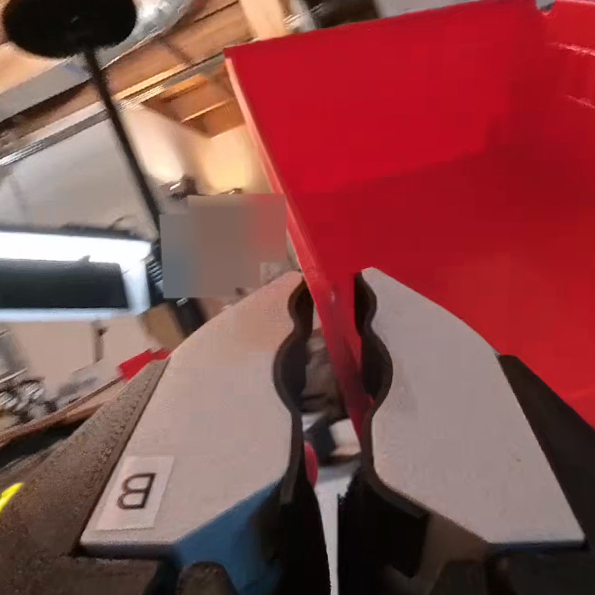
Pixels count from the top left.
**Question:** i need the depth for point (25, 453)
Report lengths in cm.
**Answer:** 226.6

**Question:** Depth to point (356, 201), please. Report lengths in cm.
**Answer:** 33.0

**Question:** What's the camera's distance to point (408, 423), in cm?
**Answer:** 7.8

